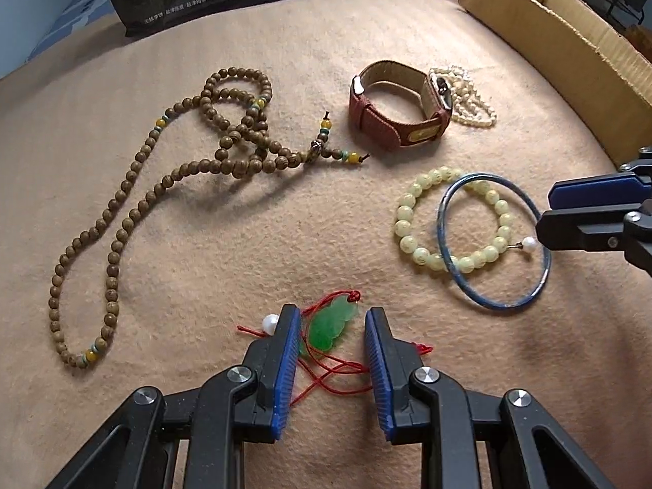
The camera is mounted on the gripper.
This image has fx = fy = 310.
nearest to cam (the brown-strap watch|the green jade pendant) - the green jade pendant
